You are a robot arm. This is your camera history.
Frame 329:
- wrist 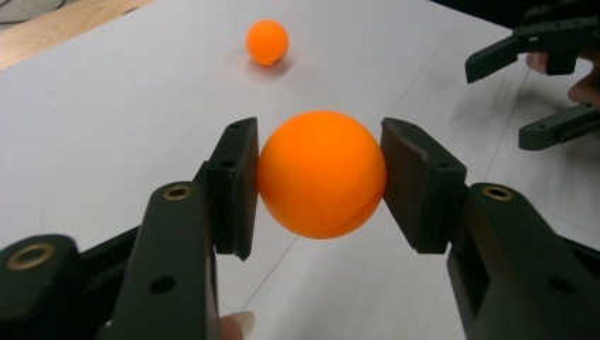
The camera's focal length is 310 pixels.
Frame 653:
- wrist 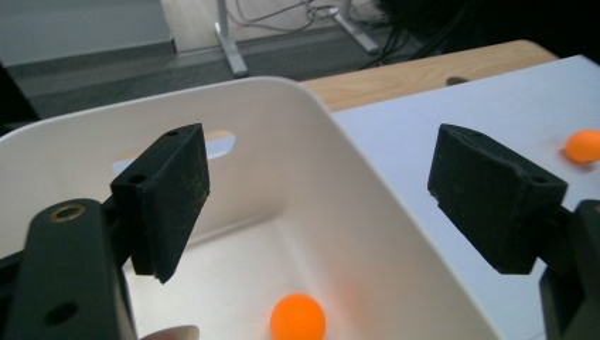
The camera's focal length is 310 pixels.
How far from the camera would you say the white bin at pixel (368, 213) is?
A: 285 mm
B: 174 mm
B: 174 mm
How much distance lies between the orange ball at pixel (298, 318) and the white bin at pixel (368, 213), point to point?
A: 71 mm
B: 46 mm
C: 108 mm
C: 108 mm
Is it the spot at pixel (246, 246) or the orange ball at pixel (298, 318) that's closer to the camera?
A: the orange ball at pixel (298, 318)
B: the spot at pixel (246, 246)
A: the orange ball at pixel (298, 318)
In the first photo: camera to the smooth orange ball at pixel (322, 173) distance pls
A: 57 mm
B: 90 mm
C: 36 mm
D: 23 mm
B: 90 mm
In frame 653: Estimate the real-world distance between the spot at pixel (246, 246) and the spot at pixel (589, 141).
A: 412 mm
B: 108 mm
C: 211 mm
A: 412 mm
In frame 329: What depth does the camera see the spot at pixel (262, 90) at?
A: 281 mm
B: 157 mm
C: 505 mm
A: 281 mm
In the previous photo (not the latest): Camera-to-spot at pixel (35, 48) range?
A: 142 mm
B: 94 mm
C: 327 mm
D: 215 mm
C: 327 mm
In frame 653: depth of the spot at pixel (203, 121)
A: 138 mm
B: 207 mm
B: 207 mm
